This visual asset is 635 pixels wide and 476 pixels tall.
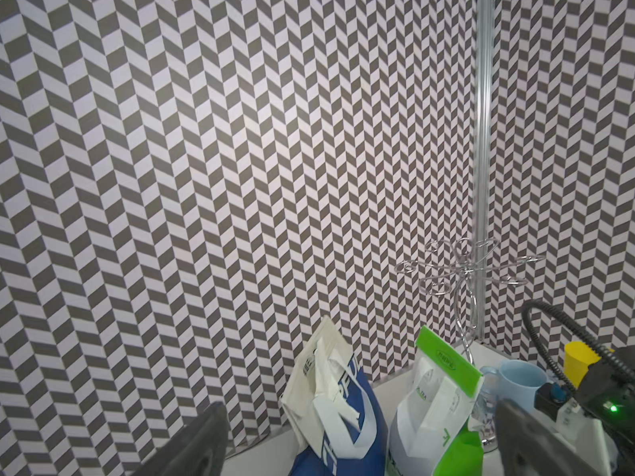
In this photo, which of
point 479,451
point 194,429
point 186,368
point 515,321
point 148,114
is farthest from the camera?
point 515,321

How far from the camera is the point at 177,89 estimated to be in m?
0.47

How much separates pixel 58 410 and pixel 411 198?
77.5 cm

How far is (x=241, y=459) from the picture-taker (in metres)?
0.54

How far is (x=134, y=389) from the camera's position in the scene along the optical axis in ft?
1.63

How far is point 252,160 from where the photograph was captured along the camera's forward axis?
525 mm

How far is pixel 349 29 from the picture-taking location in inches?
22.24

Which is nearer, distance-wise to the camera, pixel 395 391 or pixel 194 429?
pixel 194 429

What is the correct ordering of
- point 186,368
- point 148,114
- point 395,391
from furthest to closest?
point 395,391
point 186,368
point 148,114

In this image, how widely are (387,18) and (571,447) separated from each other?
748mm

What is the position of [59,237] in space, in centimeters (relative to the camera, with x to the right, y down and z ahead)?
(-37.1, 0.2, 44.2)

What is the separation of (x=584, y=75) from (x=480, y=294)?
55.8 centimetres

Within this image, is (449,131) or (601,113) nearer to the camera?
(601,113)

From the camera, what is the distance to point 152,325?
49.7 centimetres

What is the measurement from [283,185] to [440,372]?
0.41 m

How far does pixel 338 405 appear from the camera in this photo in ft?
1.30

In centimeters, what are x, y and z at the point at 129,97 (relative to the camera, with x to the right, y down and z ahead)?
(-27.6, -19.3, 45.2)

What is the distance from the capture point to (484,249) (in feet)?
2.48

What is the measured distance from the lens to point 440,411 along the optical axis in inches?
12.50

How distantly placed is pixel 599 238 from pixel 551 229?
0.303ft

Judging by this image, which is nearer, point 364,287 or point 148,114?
point 148,114

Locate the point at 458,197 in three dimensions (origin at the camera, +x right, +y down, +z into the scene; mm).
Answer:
(410, -108, 736)

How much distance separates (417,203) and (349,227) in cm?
20.8
